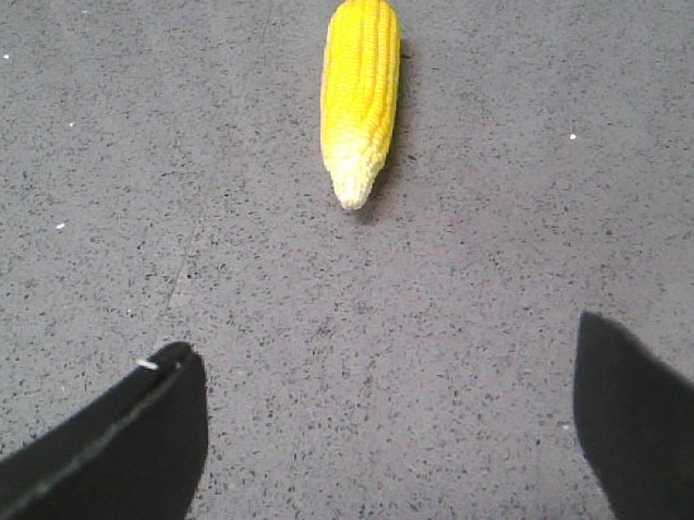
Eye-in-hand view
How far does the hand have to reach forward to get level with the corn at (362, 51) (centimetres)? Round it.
I'd say 31 cm.

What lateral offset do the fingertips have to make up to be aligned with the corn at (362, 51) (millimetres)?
Should be 18 mm to the left.

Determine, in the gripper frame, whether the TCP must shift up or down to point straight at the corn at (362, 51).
Go up.

